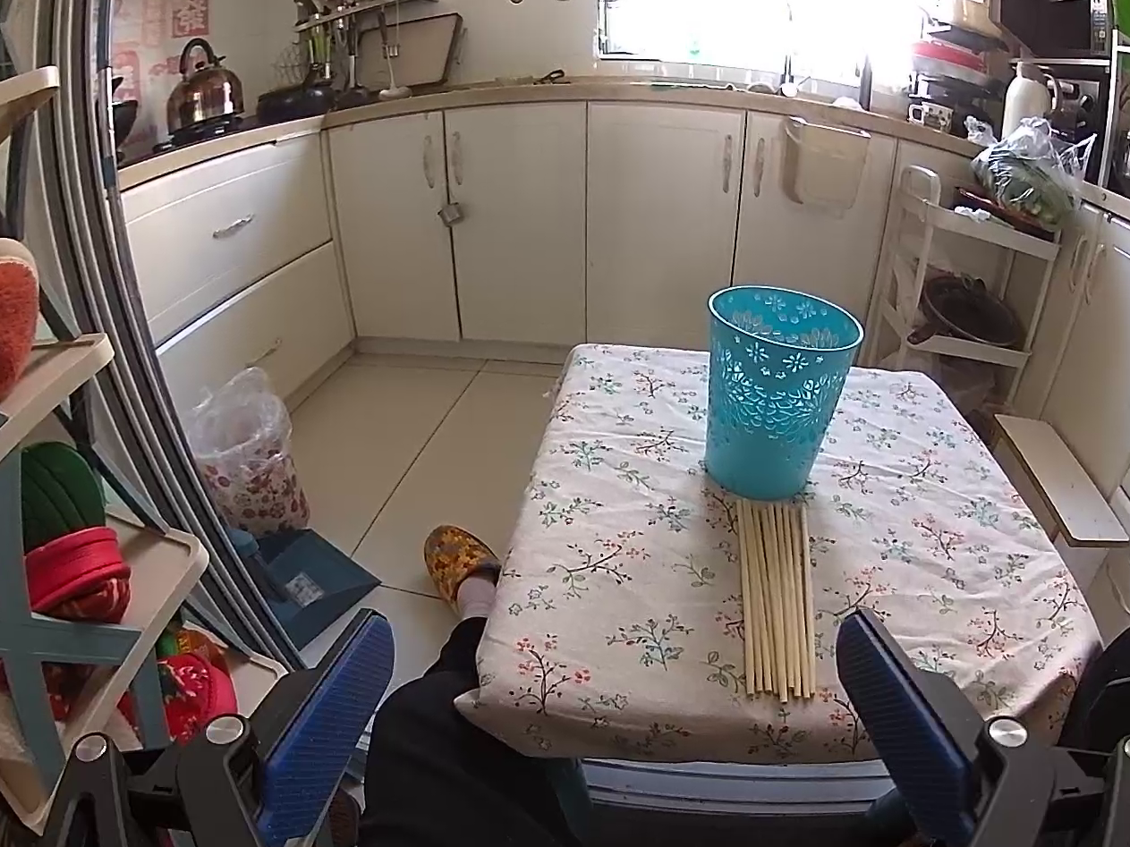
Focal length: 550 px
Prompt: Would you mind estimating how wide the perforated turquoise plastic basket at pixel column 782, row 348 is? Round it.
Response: roughly 11 centimetres

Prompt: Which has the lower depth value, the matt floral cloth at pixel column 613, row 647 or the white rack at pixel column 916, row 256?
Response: the matt floral cloth

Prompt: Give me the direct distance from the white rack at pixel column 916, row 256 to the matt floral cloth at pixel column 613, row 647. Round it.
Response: roughly 109 centimetres

